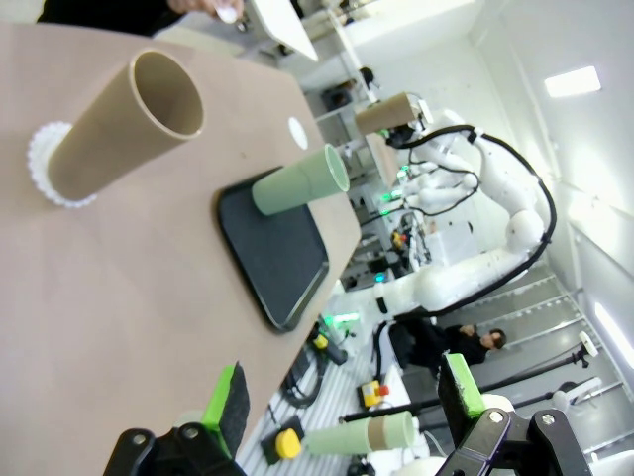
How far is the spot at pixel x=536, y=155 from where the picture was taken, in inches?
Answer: about 154.6 inches
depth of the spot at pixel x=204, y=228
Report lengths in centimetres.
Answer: about 49.5 centimetres
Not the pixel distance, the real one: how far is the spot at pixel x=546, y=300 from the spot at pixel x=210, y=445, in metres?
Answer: about 5.161 metres
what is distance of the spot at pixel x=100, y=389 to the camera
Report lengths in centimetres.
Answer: about 27.3 centimetres
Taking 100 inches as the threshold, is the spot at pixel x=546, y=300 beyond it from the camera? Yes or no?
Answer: yes
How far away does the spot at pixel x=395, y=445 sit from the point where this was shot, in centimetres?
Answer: about 70.7 centimetres
